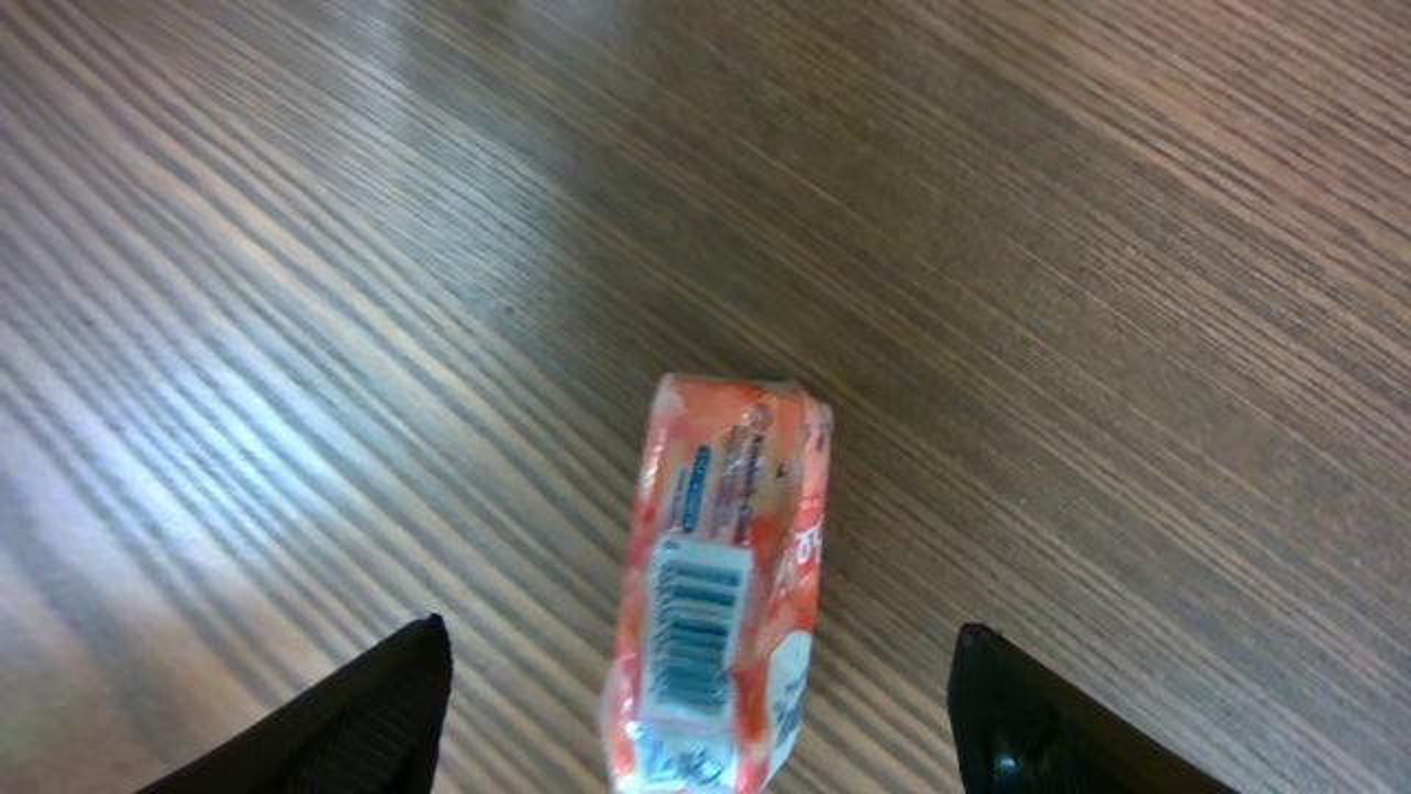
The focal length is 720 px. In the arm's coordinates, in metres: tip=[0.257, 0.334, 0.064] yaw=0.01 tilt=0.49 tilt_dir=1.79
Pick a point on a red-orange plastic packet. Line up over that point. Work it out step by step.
Red-orange plastic packet: pixel (708, 676)
Going straight down, the gripper lands at: (714, 611)
Error right in the image ≈ -0.001 m
Error up in the image ≈ -0.011 m
Image right, in the arm's axes = (cos(yaw), sin(yaw)) = (cos(0.01), sin(0.01)) = (1.000, 0.010)
Image up, in the arm's axes = (-sin(yaw), cos(yaw)) = (-0.010, 1.000)
Move = error right * image right + error up * image up = -0.001 * (1.000, 0.010) + (-0.011) * (-0.010, 1.000) = (-0.001, -0.011) m
New position = tip + move = (0.257, 0.334) + (-0.001, -0.011) = (0.256, 0.323) m
Length of the move = sqrt((-0.001)^2 + (-0.011)^2) = 0.011 m
Lined up to begin with (within 0.02 m)? 0.011 < 0.02, so yes
